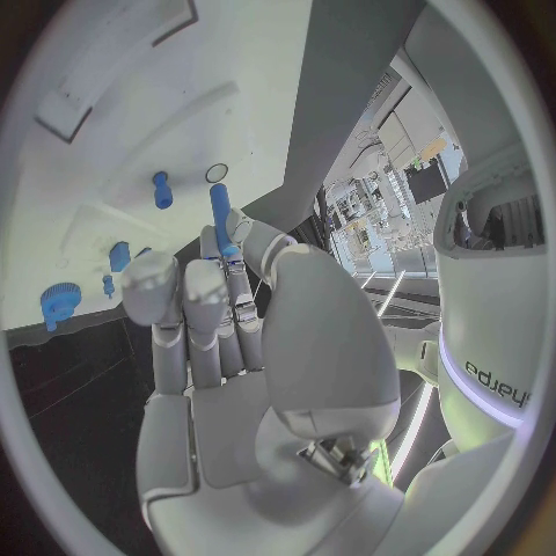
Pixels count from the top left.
From the lens, the spot at x=151, y=194 is about 98 mm away.
From where the picture was taken, the spot at x=358, y=168 is about 2250 mm away.
The estimated depth of the spot at x=247, y=150 from the camera is 127 mm.
For the spot at x=178, y=167 versus the spot at x=147, y=247, the deeper object is the spot at x=147, y=247.
